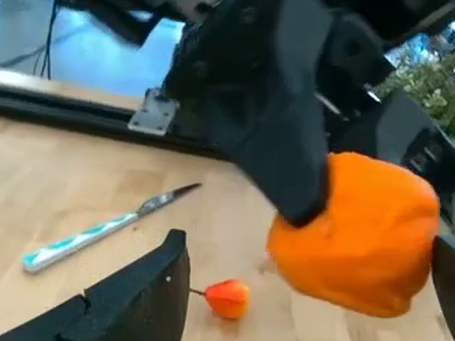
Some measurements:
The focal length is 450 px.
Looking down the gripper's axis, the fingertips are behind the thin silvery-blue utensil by 275 mm.
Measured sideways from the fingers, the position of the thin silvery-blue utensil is 161 mm to the left.
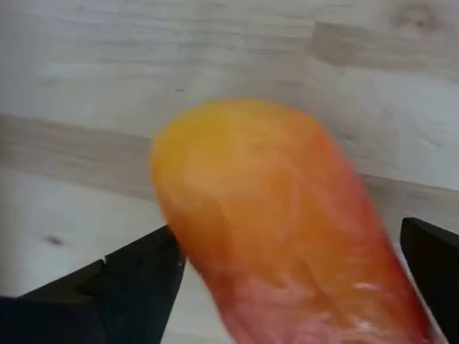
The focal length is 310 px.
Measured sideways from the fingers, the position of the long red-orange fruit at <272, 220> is 8 mm to the left.
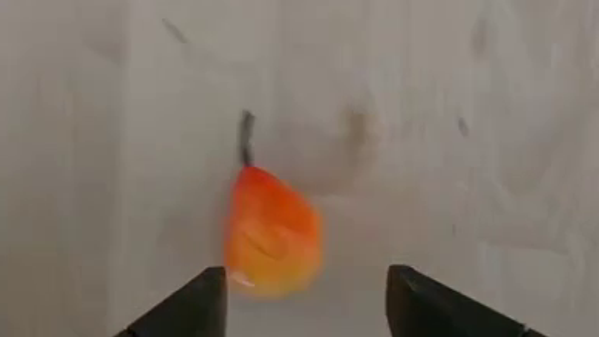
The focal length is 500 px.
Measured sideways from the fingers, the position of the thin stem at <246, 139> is 14 mm to the left.
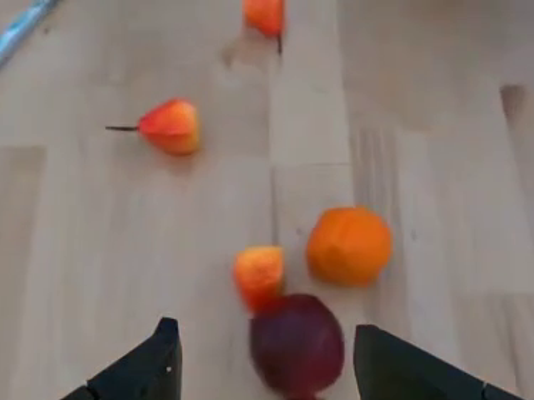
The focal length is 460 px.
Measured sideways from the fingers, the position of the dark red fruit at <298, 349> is 21 mm to the right.
